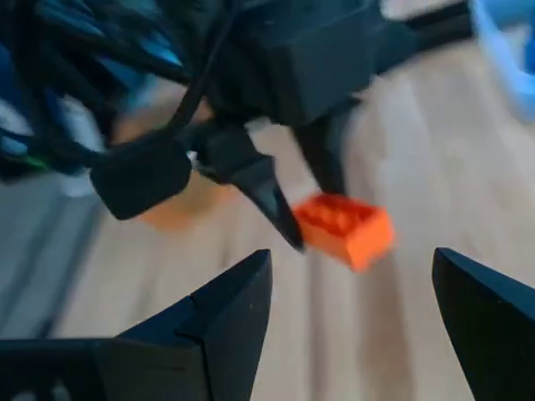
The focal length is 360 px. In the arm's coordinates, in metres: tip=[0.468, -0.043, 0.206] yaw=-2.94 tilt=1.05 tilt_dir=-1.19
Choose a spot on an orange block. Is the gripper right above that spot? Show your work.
Orange block: pixel (346, 226)
Going straight down, the gripper lands at: (420, 395)
Gap right in the picture ≈ -0.021 m
Gap up in the picture ≈ 0.068 m
Picture right, in the arm's axes = (cos(yaw), sin(yaw)) = (cos(-2.94), sin(-2.94)) = (-0.980, -0.200)
Picture up, in the arm's axes = (-sin(yaw), cos(yaw)) = (0.200, -0.980)
Move = gap right × picture right + gap up × picture up = -0.021 × (-0.980, -0.200) + 0.068 × (0.200, -0.980) = (0.034, -0.062) m
Goal = tip + move = (0.468, -0.043) + (0.034, -0.062) = (0.502, -0.105) m
Distance to move = √(0.034² + (-0.062)²) = 0.071 m
Lined up (within 0.02 m)? 0.071 ≥ 0.02, so no
